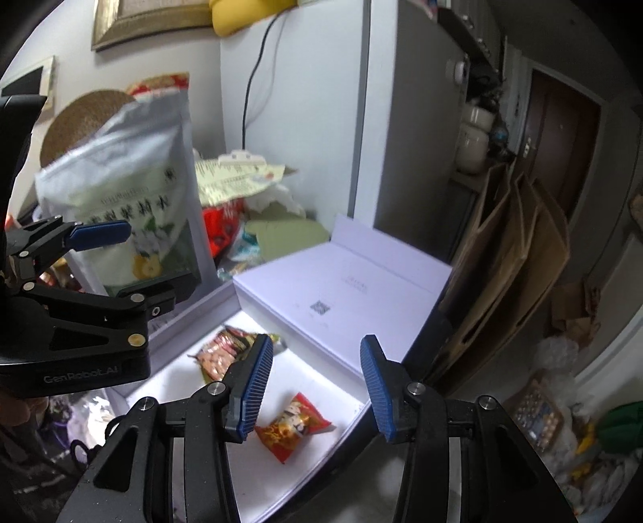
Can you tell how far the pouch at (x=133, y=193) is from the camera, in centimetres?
18.4 cm

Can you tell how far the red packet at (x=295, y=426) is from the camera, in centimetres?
20.1 cm

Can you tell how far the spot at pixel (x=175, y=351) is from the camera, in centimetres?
26.6 cm

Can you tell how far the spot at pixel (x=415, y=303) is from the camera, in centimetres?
33.7 cm

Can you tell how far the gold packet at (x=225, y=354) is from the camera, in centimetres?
24.2 cm

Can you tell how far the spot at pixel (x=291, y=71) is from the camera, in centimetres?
33.7 cm

